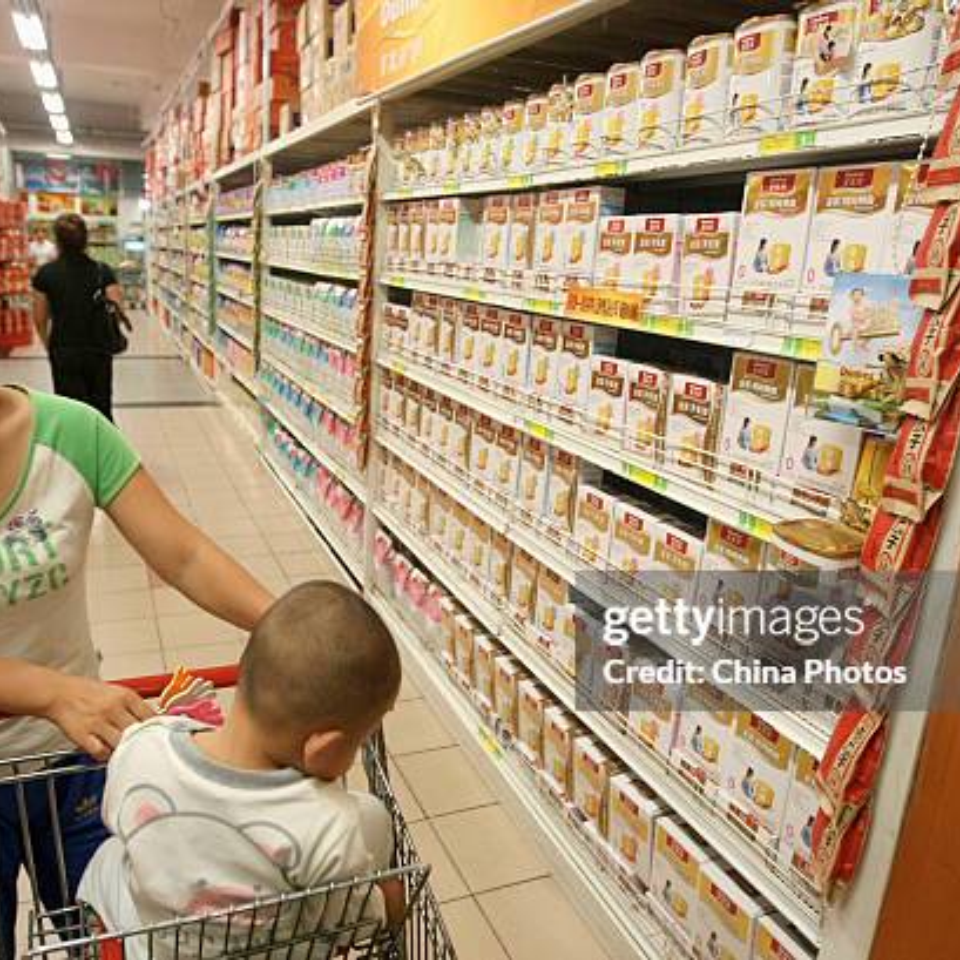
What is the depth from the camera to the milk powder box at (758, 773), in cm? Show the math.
Opposite edges: (767, 720), (747, 835)
Physical size across the line of sight ≈ 24.9 cm
Apparent size = sqrt((767 - 747)^2 + (835 - 720)^2) = 117 px
Focal length ≈ 850 px
Distance = focal length * physical size / apparent size = 850 * 24.9 / 117 = 180.9 cm
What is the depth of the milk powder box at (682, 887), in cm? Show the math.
Opposite edges: (682, 826), (672, 934)
Physical size across the line of sight ≈ 26.6 cm
Apparent size = sqrt((682 - 672)^2 + (934 - 826)^2) = 108 px
Distance = focal length * physical size / apparent size = 850 * 26.6 / 108 = 209.4 cm
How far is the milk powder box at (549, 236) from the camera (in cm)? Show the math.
Opposite edges: (549, 190), (546, 293)
Physical size across the line of sight ≈ 30.9 cm
Apparent size = sqrt((549 - 546)^2 + (293 - 190)^2) = 103 px
Distance = focal length * physical size / apparent size = 850 * 30.9 / 103 = 255.0 cm
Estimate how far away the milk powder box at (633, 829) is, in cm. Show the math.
Opposite edges: (638, 783), (626, 878)
Physical size across the line of sight ≈ 25.4 cm
Apparent size = sqrt((638 - 626)^2 + (878 - 783)^2) = 96 px
Distance = focal length * physical size / apparent size = 850 * 25.4 / 96 = 224.9 cm
